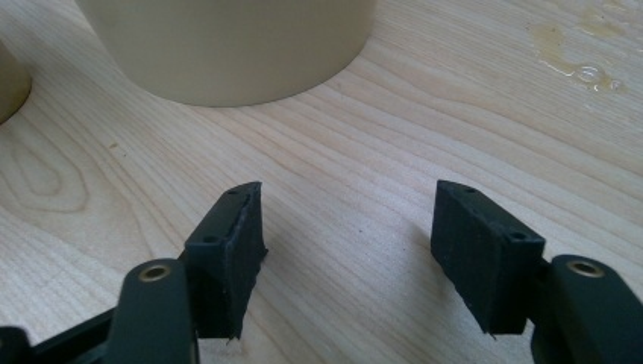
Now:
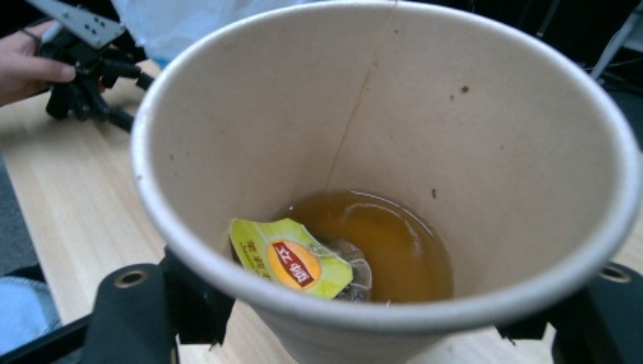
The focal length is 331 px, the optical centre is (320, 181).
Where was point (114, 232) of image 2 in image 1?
out of view
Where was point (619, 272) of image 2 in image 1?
on the gripper
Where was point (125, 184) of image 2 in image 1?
out of view
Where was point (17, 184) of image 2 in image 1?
out of view
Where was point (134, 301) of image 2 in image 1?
on the gripper
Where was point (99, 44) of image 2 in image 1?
out of view
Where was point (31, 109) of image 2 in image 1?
out of view
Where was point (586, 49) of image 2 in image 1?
out of view
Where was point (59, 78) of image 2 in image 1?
out of view
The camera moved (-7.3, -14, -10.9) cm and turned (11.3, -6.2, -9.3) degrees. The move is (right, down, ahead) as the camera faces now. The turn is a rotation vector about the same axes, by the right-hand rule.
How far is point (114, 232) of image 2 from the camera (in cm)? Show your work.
Same point in image 1: out of view, so can't triangulate
Depth by eye ≈ 32.6 cm
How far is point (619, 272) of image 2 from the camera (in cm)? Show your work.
Same point in image 1: it moves with the camera, so can't triangulate
Depth by eye ≈ 6.4 cm
